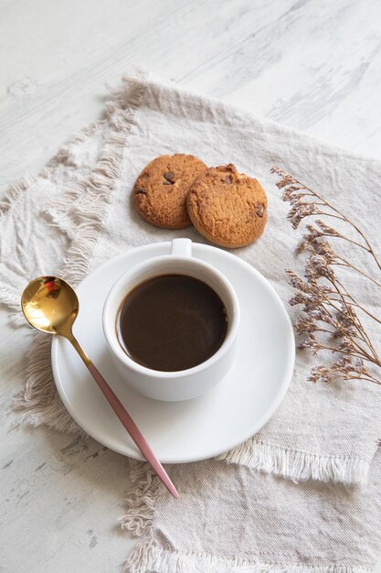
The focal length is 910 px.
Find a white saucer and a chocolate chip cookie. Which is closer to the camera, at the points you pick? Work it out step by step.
White saucer: at (195, 415), depth ≈ 52.5 cm
Chocolate chip cookie: at (227, 207), depth ≈ 59.3 cm
Compare the depths: 52.5 < 59.3
Closer: white saucer
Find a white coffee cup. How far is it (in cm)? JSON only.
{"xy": [177, 378], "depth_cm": 49.0}
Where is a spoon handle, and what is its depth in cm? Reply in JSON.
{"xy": [126, 419], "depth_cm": 51.5}
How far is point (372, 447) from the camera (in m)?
0.543
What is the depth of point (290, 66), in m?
0.680
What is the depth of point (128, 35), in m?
0.696
